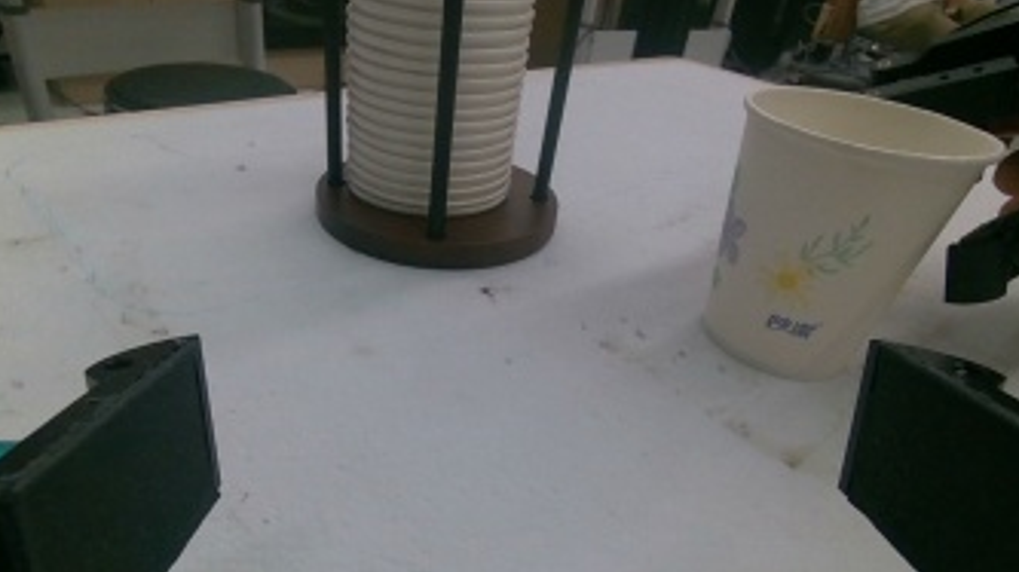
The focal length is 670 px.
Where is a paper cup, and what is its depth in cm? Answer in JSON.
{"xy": [858, 172], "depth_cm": 18.1}
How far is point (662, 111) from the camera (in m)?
0.498
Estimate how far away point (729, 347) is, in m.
0.235
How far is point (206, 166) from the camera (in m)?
0.322
